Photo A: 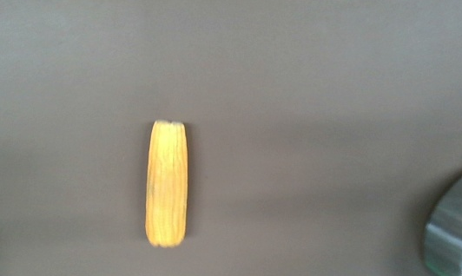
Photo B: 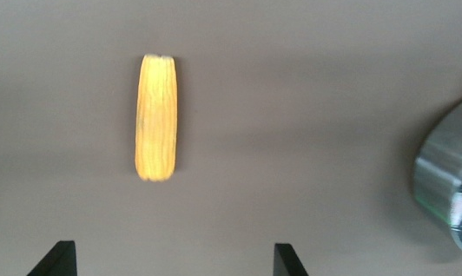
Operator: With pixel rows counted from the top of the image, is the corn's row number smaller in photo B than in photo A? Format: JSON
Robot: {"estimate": "yes"}
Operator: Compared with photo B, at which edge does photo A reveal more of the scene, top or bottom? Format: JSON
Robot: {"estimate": "top"}
